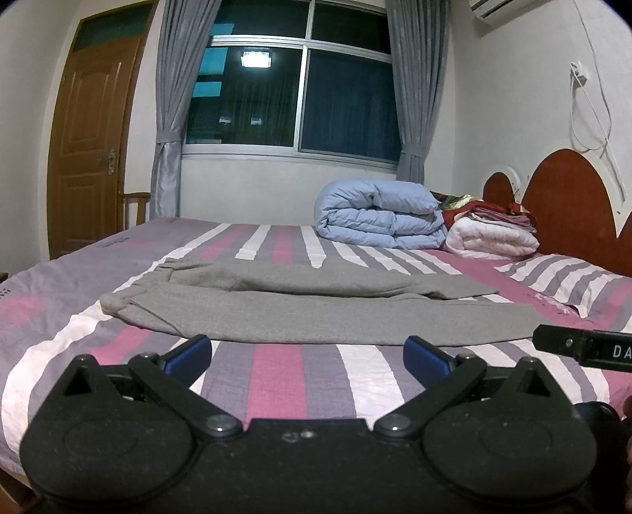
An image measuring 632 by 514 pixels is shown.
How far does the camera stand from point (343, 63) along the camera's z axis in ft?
5.88

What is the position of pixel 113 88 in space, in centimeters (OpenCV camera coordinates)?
(-144.9, -133.6, 146.1)

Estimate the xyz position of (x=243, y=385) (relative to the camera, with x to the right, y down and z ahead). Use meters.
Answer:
(-0.068, 0.117, 0.276)

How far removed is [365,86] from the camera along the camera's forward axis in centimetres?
186.4

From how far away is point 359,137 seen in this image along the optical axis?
1.97 metres

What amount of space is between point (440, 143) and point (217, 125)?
5.531 feet

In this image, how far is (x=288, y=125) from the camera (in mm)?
1882

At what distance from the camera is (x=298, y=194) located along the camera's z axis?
195.5 cm

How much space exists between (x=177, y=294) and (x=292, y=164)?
1.64 metres

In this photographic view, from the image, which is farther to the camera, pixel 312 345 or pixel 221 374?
pixel 312 345

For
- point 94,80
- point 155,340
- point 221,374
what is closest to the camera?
point 221,374

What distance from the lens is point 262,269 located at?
0.58 meters

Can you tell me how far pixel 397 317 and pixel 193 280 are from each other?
1.270 ft

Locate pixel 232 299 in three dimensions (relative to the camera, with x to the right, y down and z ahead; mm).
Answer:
(-129, 48, 472)

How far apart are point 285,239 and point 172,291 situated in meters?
0.65

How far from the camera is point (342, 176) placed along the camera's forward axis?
1979mm

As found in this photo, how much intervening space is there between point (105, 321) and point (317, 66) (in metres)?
2.16

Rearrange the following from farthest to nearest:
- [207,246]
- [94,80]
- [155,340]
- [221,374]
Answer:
[94,80]
[207,246]
[155,340]
[221,374]

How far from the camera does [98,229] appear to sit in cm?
171.7

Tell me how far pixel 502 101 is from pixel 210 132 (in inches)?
78.64

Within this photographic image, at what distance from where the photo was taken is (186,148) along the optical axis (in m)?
1.79

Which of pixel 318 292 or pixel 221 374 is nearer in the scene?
pixel 221 374

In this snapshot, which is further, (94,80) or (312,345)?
(94,80)
